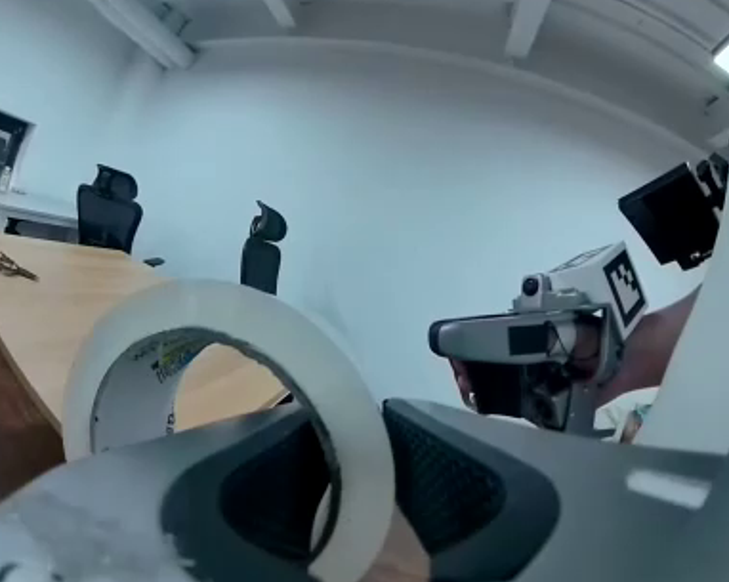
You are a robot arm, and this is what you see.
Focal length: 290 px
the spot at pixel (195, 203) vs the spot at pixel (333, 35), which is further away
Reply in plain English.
Ranking the spot at pixel (195, 203) and the spot at pixel (333, 35) by depth, the farther comes out as the spot at pixel (195, 203).

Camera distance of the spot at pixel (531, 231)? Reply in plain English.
The camera depth at the spot at pixel (531, 231) is 5 feet.

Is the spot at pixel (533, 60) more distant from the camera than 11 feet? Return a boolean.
false

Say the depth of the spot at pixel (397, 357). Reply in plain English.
The spot at pixel (397, 357) appears at a camera distance of 6 feet.

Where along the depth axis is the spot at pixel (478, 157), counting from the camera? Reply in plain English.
The spot at pixel (478, 157) appears at a camera distance of 5 feet.

